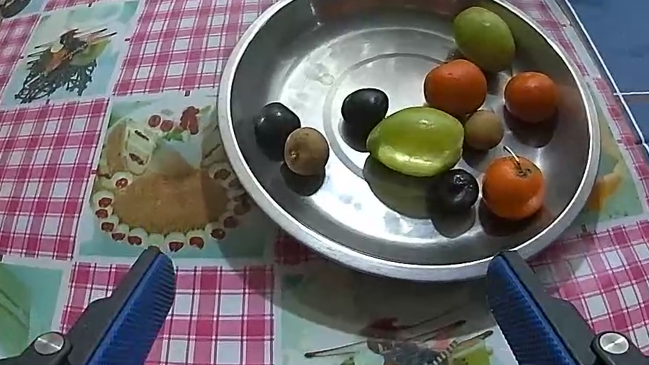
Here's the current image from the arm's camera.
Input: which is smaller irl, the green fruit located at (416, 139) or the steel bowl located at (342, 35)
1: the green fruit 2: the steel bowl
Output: 1: the green fruit
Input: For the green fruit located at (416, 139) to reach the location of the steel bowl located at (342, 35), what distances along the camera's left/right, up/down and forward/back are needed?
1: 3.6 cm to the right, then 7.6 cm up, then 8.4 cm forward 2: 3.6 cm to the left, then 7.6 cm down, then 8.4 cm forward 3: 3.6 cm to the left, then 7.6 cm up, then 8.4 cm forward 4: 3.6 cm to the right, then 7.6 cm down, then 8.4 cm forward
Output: 3: 3.6 cm to the left, then 7.6 cm up, then 8.4 cm forward
